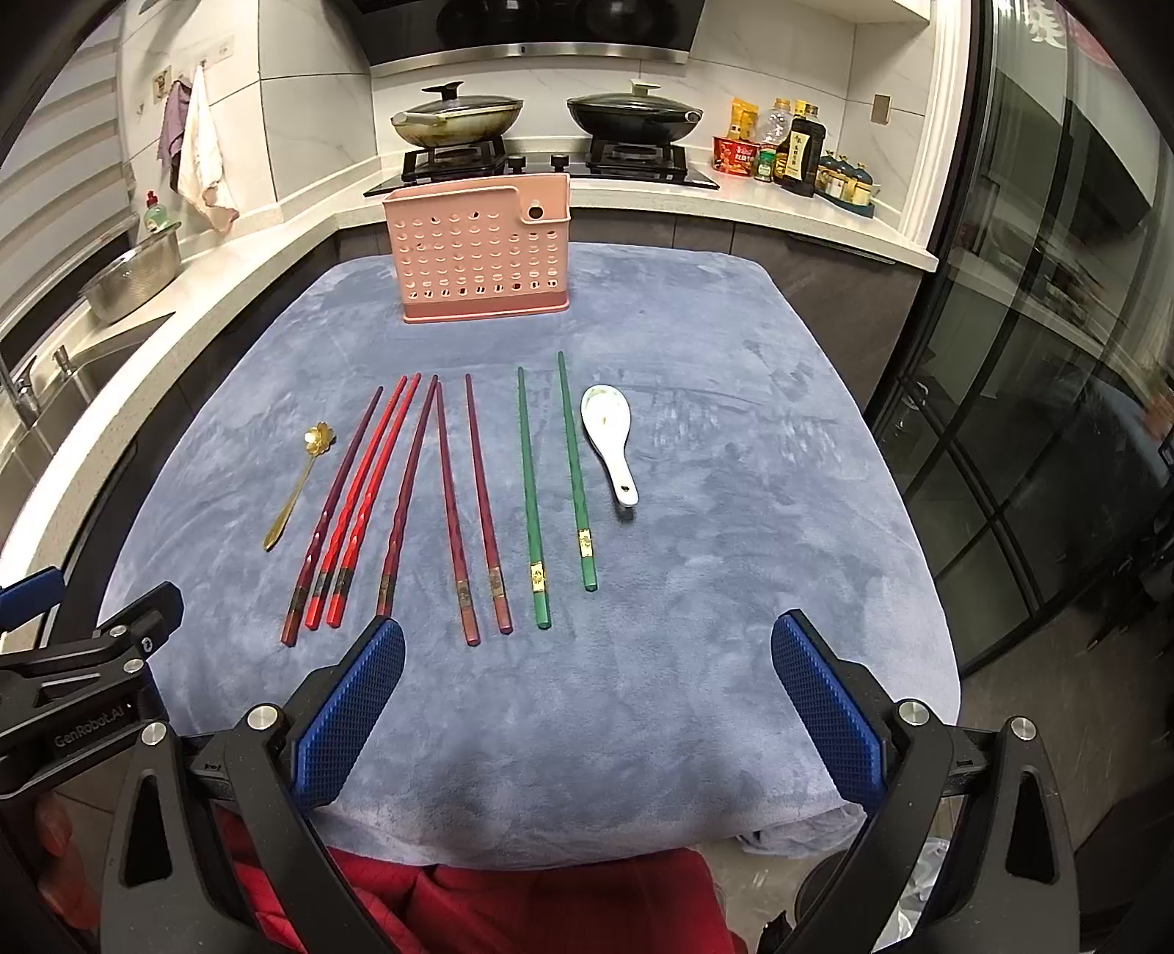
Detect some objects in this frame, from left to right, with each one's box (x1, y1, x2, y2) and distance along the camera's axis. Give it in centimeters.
1. purple cloth: [103, 243, 960, 868], 21.4 cm
2. gold spoon: [263, 422, 335, 551], 32.0 cm
3. red chopstick: [281, 386, 383, 647], 24.3 cm
4. red chopstick: [305, 376, 408, 630], 24.0 cm
5. red chopstick: [326, 373, 421, 628], 25.1 cm
6. black gas stove: [365, 138, 719, 197], 85.0 cm
7. red chopstick: [376, 375, 439, 616], 25.4 cm
8. pink plastic basket: [384, 173, 569, 322], 39.1 cm
9. red chopstick: [436, 385, 481, 647], 23.8 cm
10. green chopstick: [517, 367, 551, 629], 24.4 cm
11. green chopstick: [558, 351, 597, 591], 26.1 cm
12. black wok: [567, 80, 703, 145], 71.6 cm
13. white ceramic spoon: [580, 385, 638, 508], 33.7 cm
14. dark sauce bottle: [779, 101, 826, 197], 76.6 cm

